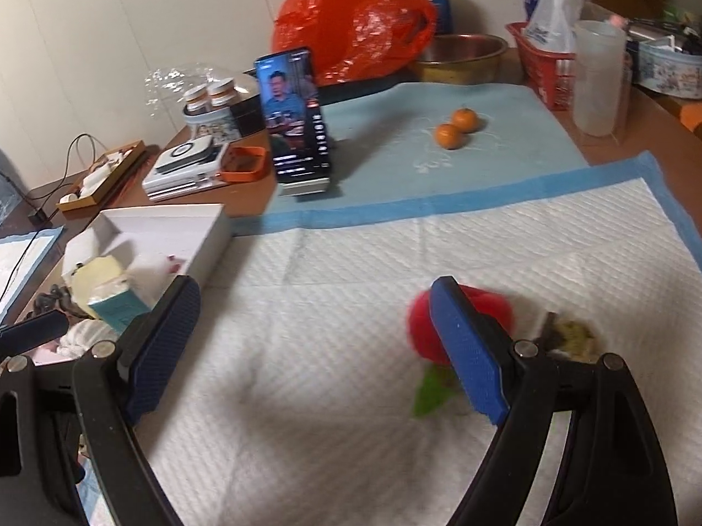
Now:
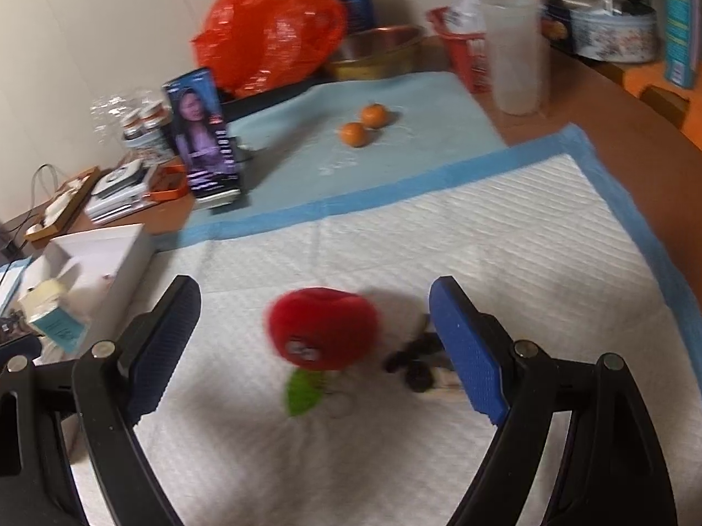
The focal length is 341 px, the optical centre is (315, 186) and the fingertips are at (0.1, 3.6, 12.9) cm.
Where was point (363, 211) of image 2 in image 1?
[467, 213]
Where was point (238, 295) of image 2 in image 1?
[342, 289]
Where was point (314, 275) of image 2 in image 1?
[426, 272]
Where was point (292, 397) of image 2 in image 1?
[421, 396]
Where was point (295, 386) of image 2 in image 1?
[426, 384]
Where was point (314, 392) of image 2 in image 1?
[443, 390]
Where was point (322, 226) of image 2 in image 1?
[427, 223]
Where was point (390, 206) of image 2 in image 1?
[493, 210]
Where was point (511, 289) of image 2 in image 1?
[607, 295]
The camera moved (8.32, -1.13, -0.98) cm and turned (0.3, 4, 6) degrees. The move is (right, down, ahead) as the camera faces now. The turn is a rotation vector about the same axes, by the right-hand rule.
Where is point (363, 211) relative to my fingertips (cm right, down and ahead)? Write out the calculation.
Match in image 1: (467, 213)
Lens distortion: too large to triangulate
Estimated depth ≈ 33.1 cm
Right of the camera = (x - centre x) × depth / focal length = (363 - 315) × 33.1 / 341 = 4.7 cm
Down from the camera = (y - centre y) × depth / focal length = (211 - 186) × 33.1 / 341 = 2.4 cm
From the fingertips = (right, down, depth) - fingertips = (4.7, 2.4, 33.1) - (0.1, 3.6, 12.9) = (4.6, -1.2, 20.2) cm
Would closing now pinch that exact spot? no
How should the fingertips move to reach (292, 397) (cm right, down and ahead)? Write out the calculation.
Match in image 1: (421, 396)
Lens distortion: too large to triangulate
Estimated depth ≈ 19.0 cm
Right of the camera ≈ -1.4 cm
Down from the camera ≈ 13.7 cm
From the fingertips = (right, down, depth) - fingertips = (-1.4, 13.7, 19.0) - (0.1, 3.6, 12.9) = (-1.5, 10.1, 6.1) cm
Would closing now pinch that exact spot? no
